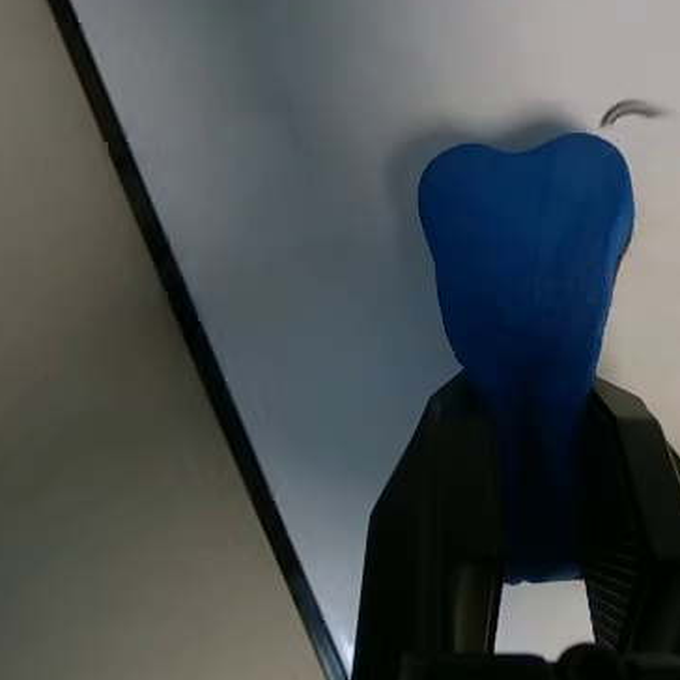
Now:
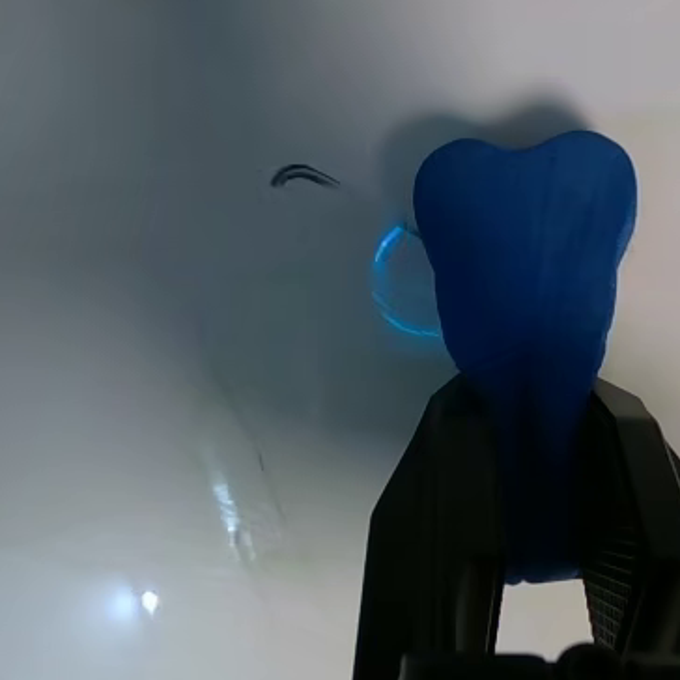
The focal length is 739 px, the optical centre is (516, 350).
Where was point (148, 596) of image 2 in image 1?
hidden
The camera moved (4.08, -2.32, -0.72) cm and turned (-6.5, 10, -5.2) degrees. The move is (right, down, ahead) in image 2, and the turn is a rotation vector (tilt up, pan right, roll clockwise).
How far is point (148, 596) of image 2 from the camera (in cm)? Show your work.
Same point in image 1: hidden, so can't triangulate
Depth ~ 16.7 cm
